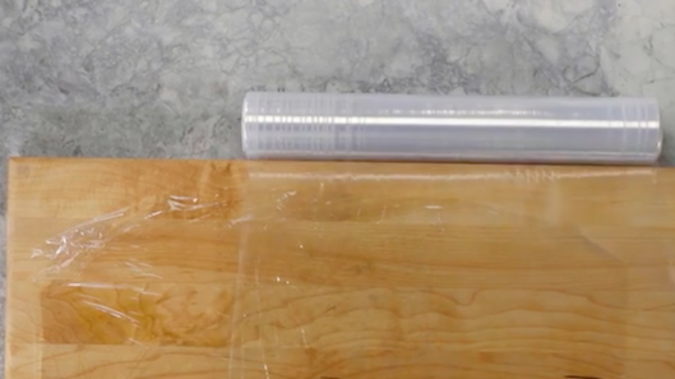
How much distance lies between the spot at (430,218) and the plastic wrap roll at (452,128), point to point?
Options: 4 centimetres | 7 centimetres | 13 centimetres | 23 centimetres
7 centimetres
Find the depth of the spot at (468,276).
Options: 203 centimetres | 99 centimetres | 48 centimetres
99 centimetres
In this picture, how far from the camera is the plastic wrap roll?
Options: 141 centimetres | 199 centimetres | 100 centimetres | 282 centimetres
100 centimetres
